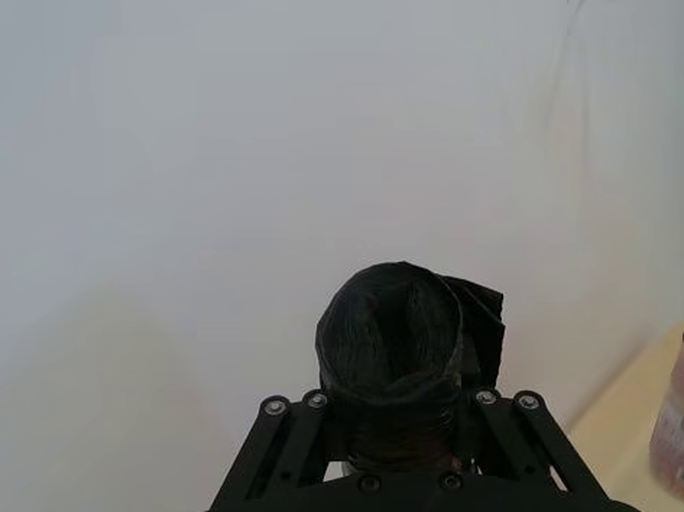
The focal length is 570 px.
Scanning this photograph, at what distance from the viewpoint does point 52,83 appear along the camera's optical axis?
225 millimetres

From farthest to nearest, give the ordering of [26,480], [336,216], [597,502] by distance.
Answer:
1. [336,216]
2. [26,480]
3. [597,502]

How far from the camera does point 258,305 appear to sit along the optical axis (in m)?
0.284

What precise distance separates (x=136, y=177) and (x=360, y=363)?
144 millimetres

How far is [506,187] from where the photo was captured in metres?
0.463

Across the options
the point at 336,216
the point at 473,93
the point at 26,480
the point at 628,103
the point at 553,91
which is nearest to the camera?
the point at 26,480

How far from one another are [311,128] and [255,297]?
9.7 cm

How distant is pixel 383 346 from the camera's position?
0.505ft

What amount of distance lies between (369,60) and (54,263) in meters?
0.213

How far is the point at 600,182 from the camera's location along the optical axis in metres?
0.584

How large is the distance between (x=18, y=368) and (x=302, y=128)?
175 millimetres

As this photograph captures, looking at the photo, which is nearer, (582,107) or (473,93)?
(473,93)

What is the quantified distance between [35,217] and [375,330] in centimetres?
14.2

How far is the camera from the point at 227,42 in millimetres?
277

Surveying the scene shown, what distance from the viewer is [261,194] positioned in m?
0.288

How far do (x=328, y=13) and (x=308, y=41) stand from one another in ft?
0.081

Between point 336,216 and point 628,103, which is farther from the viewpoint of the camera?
point 628,103

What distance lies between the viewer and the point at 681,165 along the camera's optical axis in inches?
30.08

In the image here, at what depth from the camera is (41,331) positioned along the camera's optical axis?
216 millimetres

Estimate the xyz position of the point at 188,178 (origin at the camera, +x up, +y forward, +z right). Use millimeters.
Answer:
(34, 261, -68)

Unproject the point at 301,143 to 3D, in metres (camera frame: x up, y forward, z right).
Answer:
(0.059, 0.307, -0.021)

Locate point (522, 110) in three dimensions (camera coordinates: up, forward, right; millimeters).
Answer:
(123, 479, 153)

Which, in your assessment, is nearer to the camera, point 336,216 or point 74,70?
point 74,70
